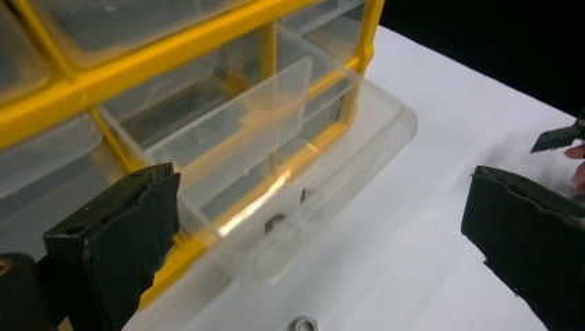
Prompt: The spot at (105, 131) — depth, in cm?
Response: The spot at (105, 131) sits about 15.0 cm away.

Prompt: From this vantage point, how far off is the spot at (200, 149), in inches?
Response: 6.3 in from the camera.

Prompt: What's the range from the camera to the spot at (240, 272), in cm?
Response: About 11.0 cm from the camera.

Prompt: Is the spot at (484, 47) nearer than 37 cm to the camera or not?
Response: No.

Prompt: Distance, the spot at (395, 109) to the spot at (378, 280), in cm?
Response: Approximately 20.0 cm.

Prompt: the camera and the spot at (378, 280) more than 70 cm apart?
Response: No.

